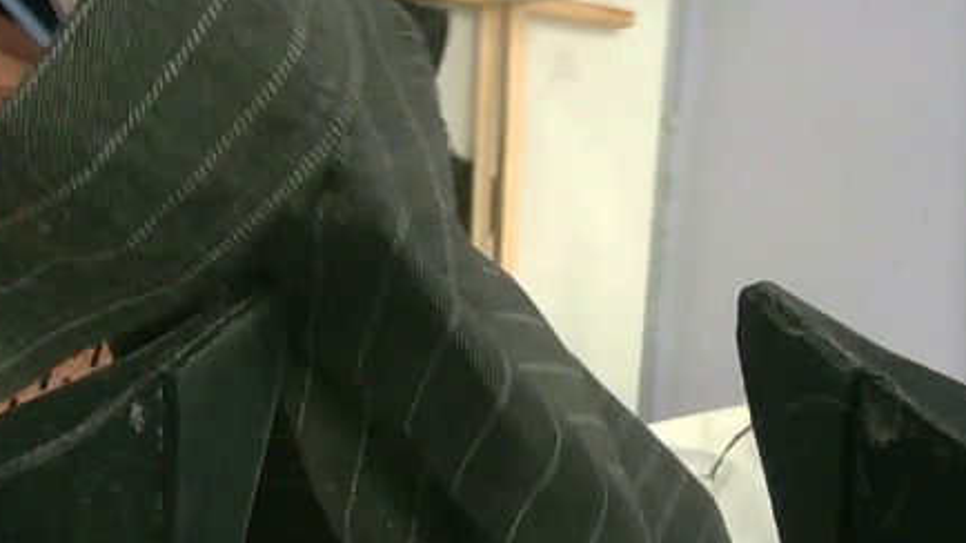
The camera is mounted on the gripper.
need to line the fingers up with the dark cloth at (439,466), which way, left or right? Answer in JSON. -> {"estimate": "left"}
